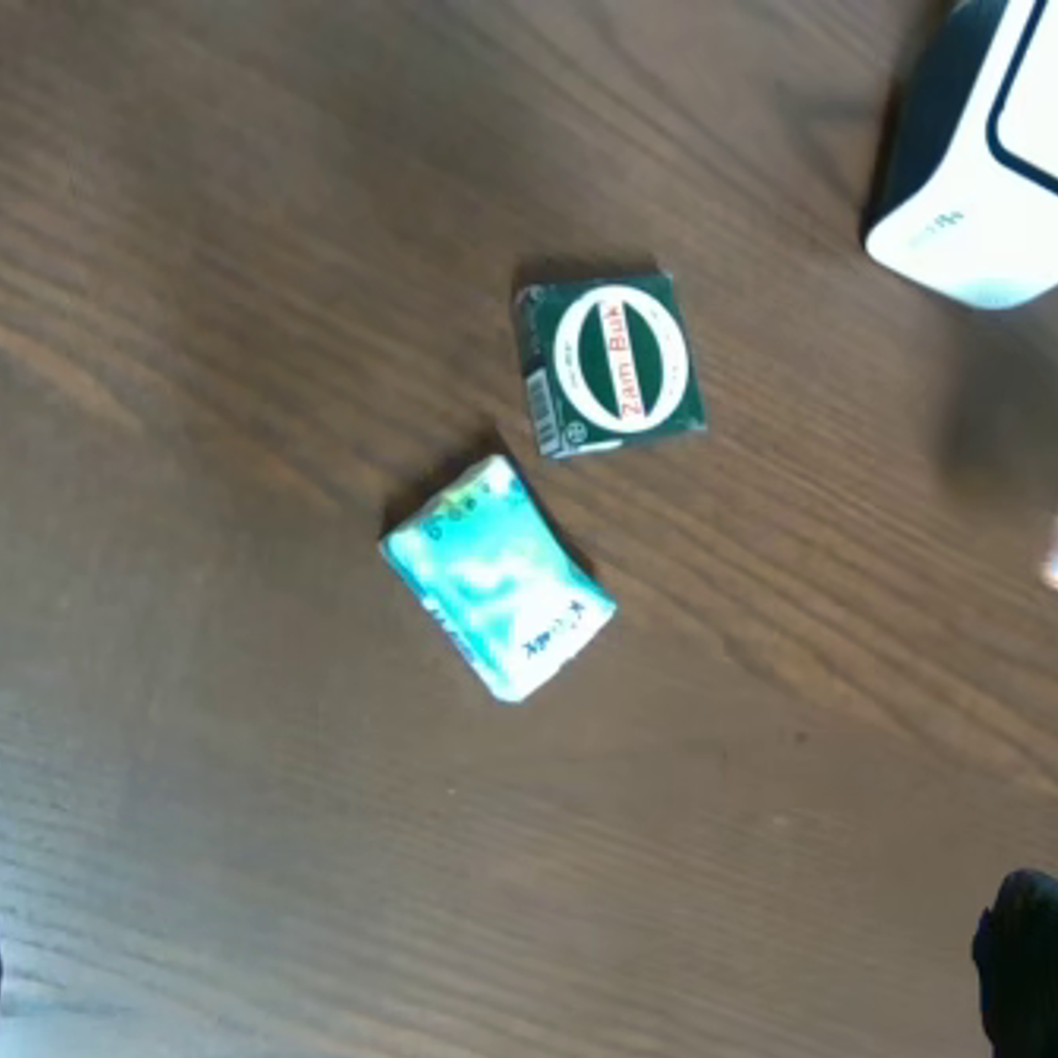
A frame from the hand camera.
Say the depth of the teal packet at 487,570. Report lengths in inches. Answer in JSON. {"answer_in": 14.2}
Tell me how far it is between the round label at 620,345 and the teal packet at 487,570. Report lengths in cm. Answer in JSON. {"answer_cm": 10.5}
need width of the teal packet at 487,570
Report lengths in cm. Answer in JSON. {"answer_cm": 5.1}
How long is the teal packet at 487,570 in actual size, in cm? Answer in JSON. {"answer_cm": 7.5}
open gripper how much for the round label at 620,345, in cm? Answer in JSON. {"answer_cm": 5.4}
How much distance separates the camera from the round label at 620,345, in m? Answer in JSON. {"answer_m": 0.392}
